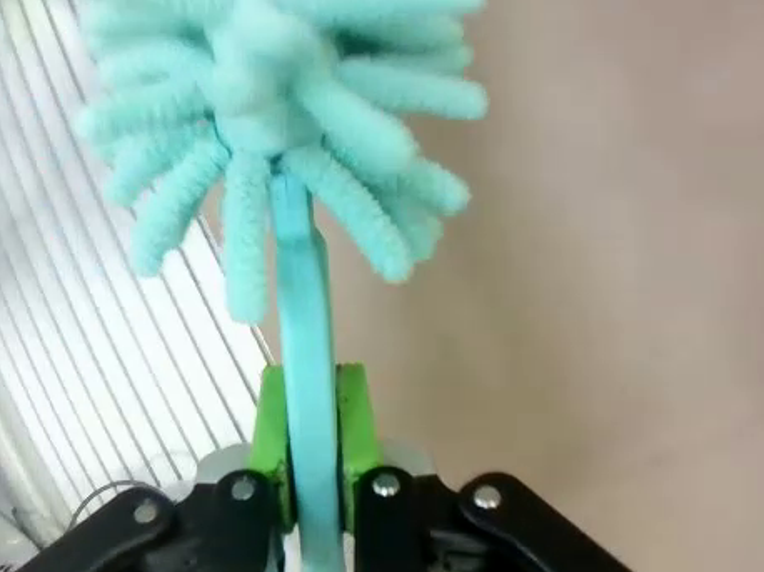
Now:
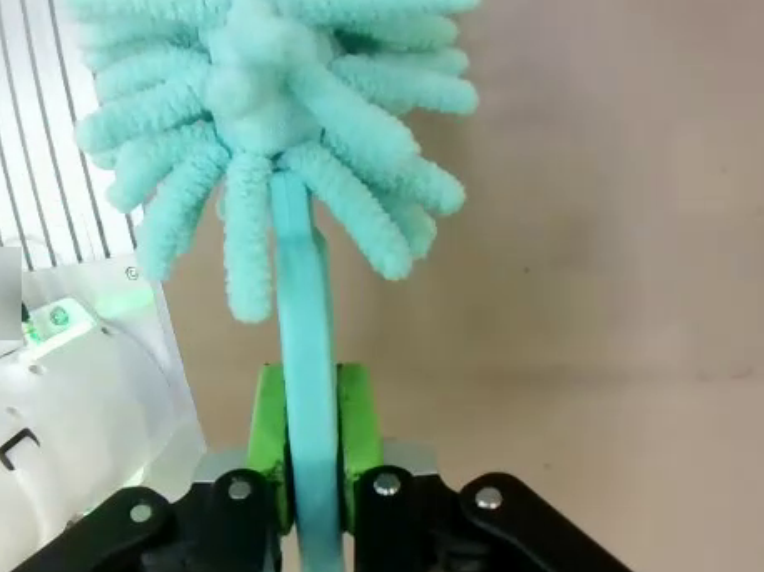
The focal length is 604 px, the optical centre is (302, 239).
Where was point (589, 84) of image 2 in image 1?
[639, 235]
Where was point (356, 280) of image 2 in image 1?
[494, 441]
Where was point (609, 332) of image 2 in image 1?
[702, 419]
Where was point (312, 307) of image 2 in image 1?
moved
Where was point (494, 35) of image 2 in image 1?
[557, 221]
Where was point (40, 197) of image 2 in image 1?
[177, 416]
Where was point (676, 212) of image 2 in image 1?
[731, 310]
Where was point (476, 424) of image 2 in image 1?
[615, 522]
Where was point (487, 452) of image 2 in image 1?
[629, 541]
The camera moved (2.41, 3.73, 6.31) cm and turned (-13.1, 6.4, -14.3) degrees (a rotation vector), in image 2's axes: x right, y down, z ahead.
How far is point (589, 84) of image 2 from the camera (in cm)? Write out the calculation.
Match in image 1: (639, 235)
Lens distortion: too large to triangulate
Depth ≈ 22.7 cm
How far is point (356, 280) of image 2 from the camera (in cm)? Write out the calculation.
Match in image 1: (494, 441)
Lens distortion: too large to triangulate
Depth ≈ 27.6 cm
